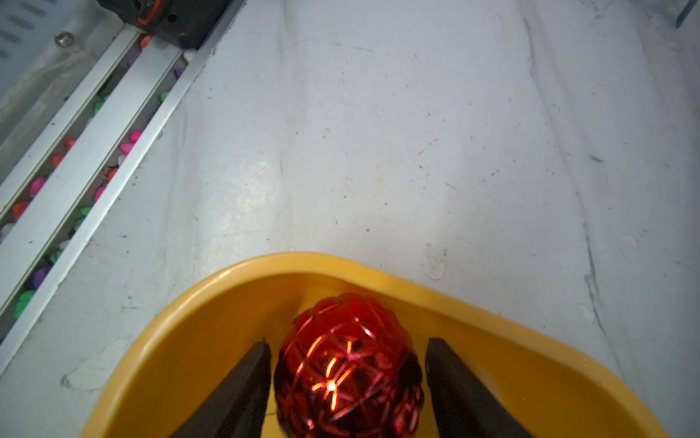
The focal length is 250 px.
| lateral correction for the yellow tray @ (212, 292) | Left |
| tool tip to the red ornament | 0.9 in |
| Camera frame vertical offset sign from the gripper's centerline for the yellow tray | Up |
